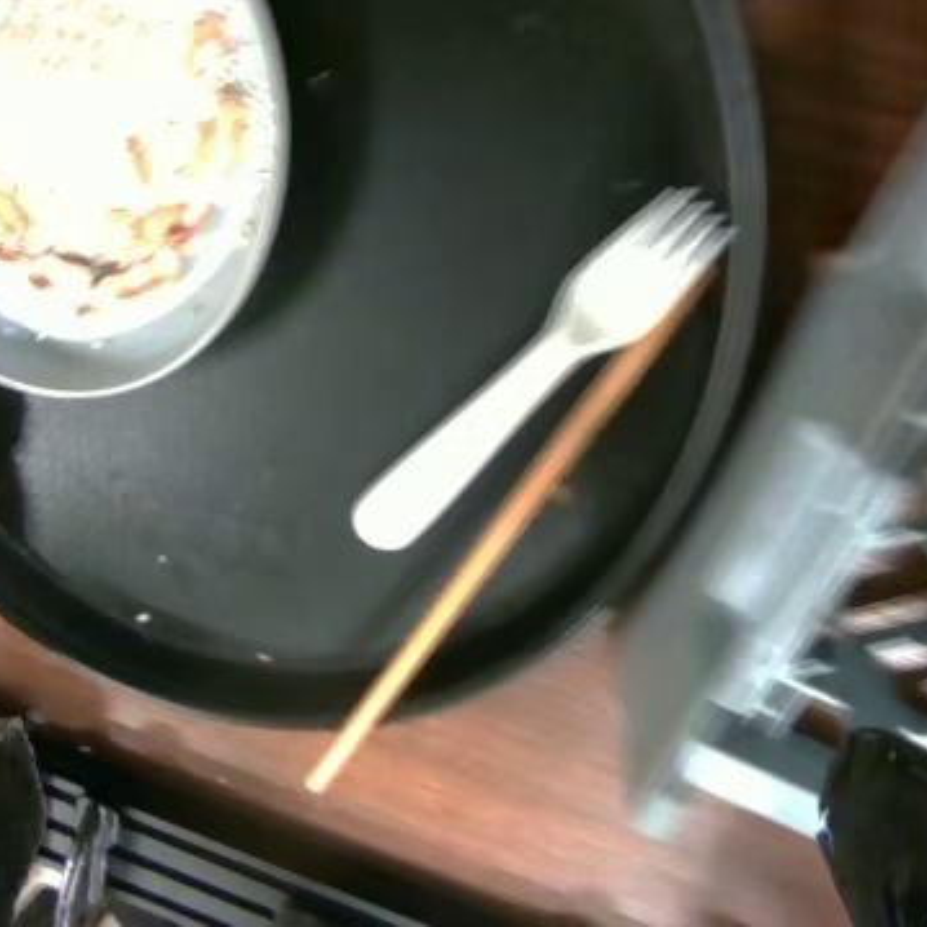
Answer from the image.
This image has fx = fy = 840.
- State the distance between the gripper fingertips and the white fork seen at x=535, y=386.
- 19.0 centimeters
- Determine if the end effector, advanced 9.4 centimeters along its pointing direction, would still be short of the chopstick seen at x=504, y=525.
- yes
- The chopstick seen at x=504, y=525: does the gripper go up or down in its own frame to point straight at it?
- down
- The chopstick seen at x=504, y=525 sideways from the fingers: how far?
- right by 2.3 centimeters
